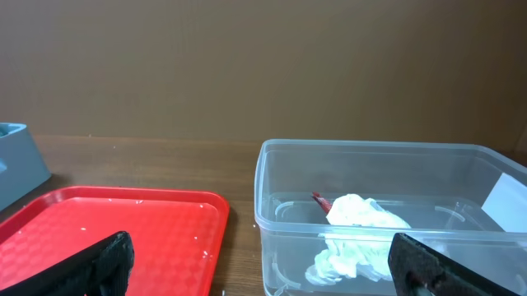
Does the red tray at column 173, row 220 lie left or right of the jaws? left
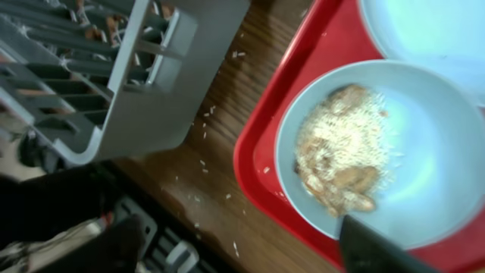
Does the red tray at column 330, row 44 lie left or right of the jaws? right
